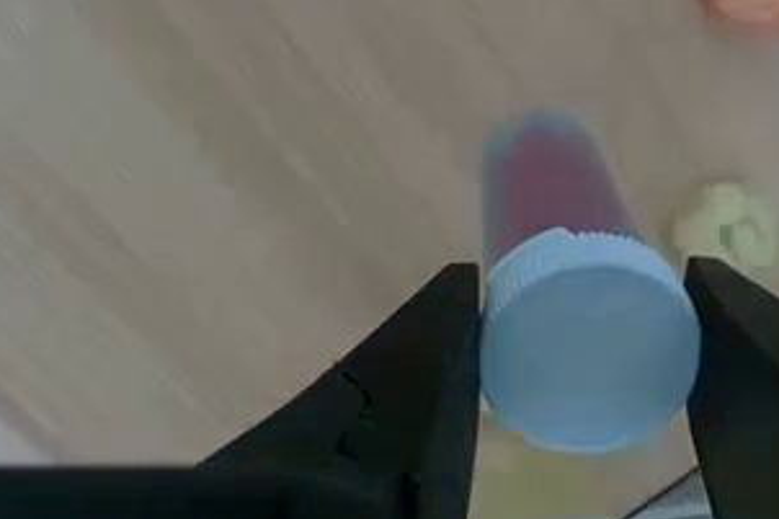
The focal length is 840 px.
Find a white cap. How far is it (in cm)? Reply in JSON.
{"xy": [589, 316], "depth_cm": 9.2}
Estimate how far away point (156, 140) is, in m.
0.15
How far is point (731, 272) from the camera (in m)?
0.10
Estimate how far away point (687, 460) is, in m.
0.20
